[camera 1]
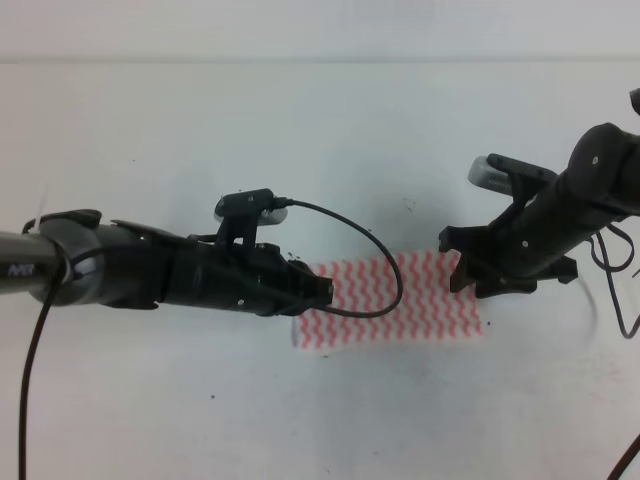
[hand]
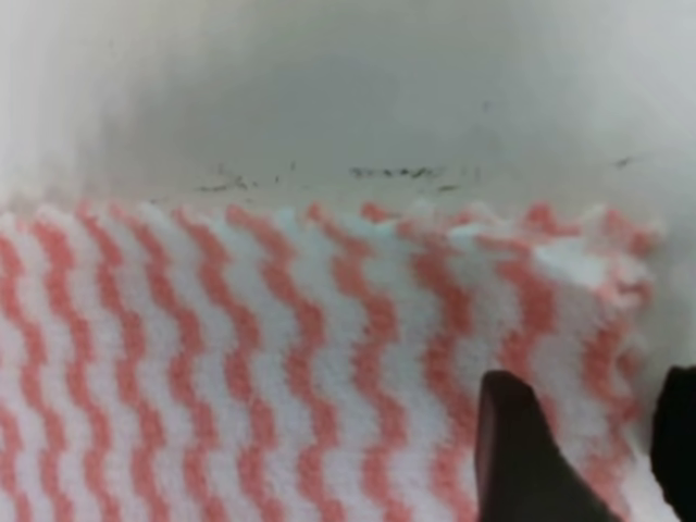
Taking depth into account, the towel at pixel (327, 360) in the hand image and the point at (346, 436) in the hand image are 1.7 cm apart.
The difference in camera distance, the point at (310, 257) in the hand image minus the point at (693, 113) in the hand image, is 2.5 cm.
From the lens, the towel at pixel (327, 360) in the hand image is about 13.6 cm away.
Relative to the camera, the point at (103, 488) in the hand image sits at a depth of 16.2 cm.
